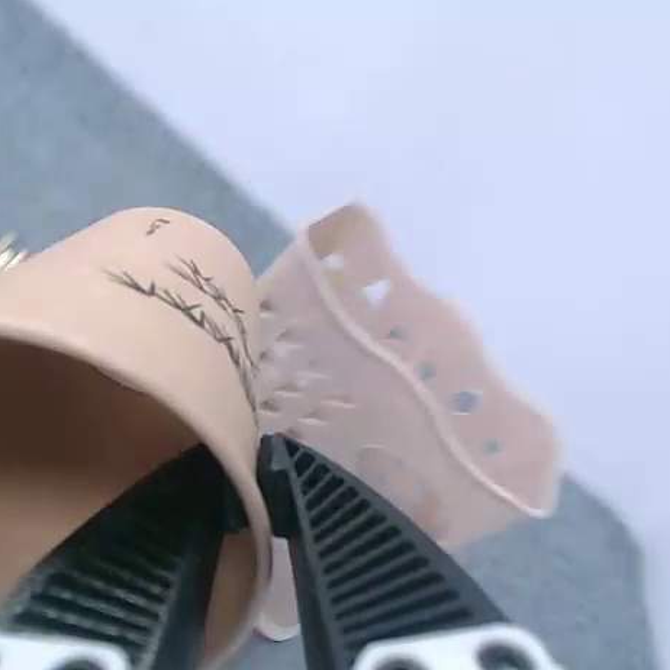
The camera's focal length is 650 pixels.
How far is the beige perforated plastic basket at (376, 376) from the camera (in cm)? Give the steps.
True size ≈ 13.5 cm
Opposite edges: (270, 269), (499, 529)
Size in pixels = sqrt((499 - 270)^2 + (529 - 269)^2) = 346 px
Depth = focal length * true size / size in pixels = 650 * 13.5 / 346 = 25.4 cm
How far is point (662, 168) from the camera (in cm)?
48.2
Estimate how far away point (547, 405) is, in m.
0.618
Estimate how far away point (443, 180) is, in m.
0.518
